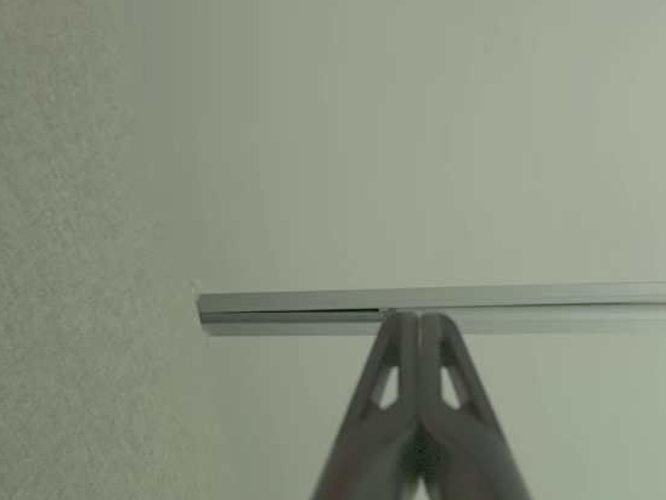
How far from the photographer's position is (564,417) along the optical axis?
2.278 feet

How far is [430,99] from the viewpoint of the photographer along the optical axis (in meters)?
0.659

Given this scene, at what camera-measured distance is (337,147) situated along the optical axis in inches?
27.35

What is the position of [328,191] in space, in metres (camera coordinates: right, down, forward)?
(-0.004, -0.068, 0.717)

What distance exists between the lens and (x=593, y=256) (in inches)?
26.02

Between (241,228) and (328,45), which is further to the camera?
(241,228)

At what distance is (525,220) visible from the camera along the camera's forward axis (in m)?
0.698

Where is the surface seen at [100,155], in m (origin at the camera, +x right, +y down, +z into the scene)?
(-0.114, -0.047, 0.319)

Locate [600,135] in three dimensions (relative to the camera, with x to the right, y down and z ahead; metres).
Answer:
(0.286, -0.125, 0.610)

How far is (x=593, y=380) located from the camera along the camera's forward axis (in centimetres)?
67.6

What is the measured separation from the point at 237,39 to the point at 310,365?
16.23 inches

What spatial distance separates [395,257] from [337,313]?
109mm

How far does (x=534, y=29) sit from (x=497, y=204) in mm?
196

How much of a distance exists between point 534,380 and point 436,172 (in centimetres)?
28.3

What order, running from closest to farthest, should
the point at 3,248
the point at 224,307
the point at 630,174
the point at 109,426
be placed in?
the point at 3,248, the point at 109,426, the point at 630,174, the point at 224,307

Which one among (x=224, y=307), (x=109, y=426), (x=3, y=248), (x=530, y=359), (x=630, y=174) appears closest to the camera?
(x=3, y=248)

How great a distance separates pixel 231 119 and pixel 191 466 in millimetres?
426

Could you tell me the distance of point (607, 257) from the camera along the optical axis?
0.652m

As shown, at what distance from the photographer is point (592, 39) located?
0.584 m

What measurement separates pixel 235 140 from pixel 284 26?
13.8 cm

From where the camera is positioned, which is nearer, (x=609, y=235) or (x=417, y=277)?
(x=609, y=235)

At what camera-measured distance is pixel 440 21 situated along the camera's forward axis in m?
0.629

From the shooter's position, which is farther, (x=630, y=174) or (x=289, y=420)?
(x=289, y=420)
